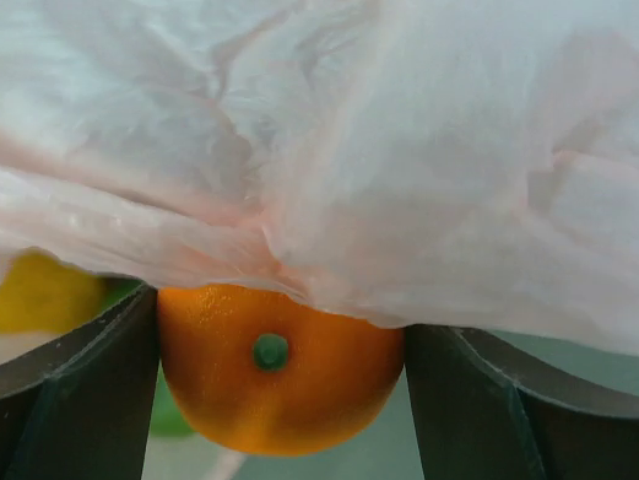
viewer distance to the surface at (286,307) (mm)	121
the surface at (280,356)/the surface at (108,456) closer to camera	surface at (108,456)
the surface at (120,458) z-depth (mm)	101
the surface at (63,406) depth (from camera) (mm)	74
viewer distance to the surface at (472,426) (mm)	92
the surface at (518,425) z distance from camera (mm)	74
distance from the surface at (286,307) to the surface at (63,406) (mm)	58
